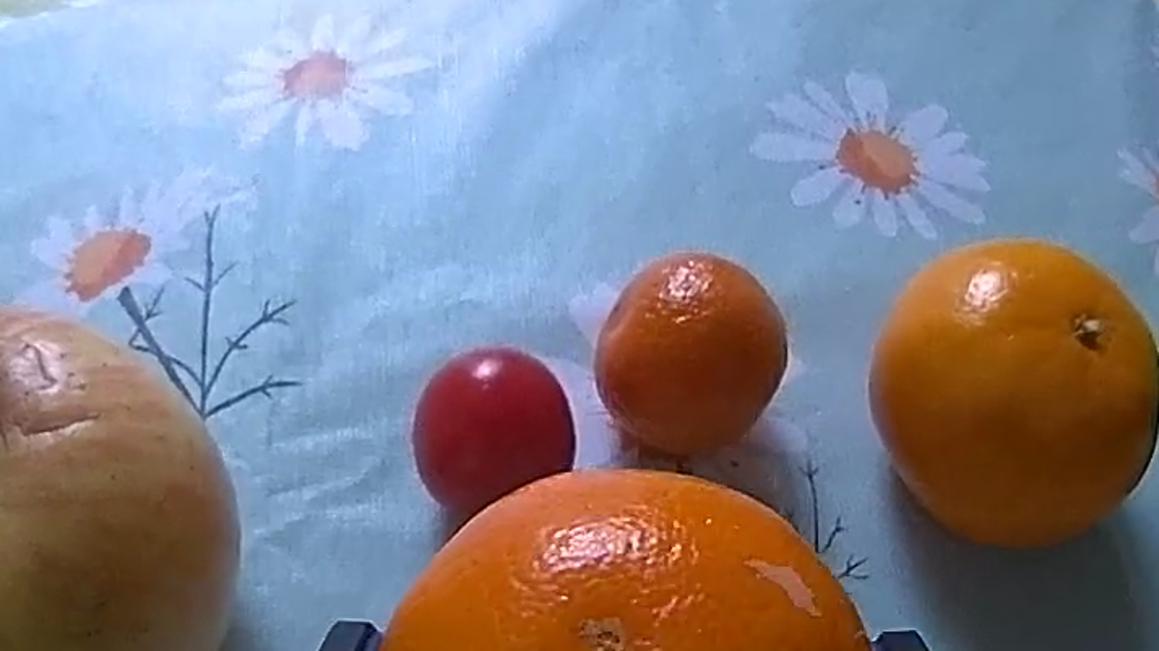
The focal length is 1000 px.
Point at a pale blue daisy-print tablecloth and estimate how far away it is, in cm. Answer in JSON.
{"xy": [476, 163], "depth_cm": 23.3}
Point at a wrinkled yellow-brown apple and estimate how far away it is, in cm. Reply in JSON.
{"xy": [33, 536], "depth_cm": 11.2}
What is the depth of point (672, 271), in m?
0.181
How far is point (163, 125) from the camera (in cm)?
23.2
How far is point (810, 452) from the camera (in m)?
0.200
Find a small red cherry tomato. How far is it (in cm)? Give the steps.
Position in the image: (492, 431)
Edges: (415, 462), (562, 387)
Span in the image = √((562 - 415)² + (462 - 387)²) = 165 px
Real span ≈ 2.8 cm
Distance = focal length · real span / span in the image = 1000 · 2.8 / 165 = 17.0 cm
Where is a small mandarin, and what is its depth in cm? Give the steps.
Position in the image: (690, 353)
Edges: (607, 314), (769, 404)
Span in the image = √((769 - 607)² + (404 - 314)²) = 185 px
Real span ≈ 3.3 cm
Distance = focal length · real span / span in the image = 1000 · 3.3 / 185 = 17.8 cm
